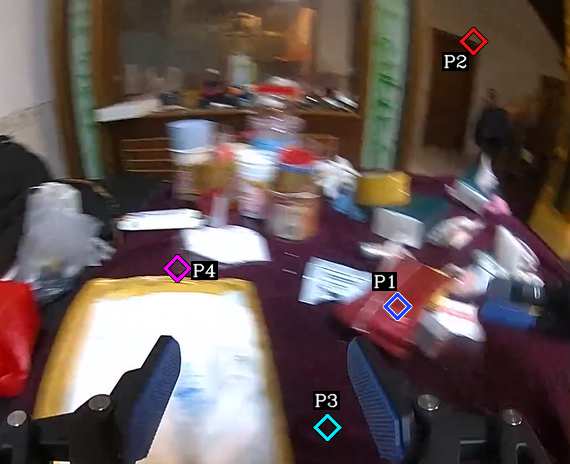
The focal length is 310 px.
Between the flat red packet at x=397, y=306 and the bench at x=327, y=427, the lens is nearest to the bench.
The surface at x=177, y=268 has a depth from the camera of 40.8 cm.
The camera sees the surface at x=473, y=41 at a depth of 349.8 cm.
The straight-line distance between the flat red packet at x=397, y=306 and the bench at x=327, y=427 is 13.7 cm.
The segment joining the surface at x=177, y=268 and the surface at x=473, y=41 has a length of 537.5 cm.
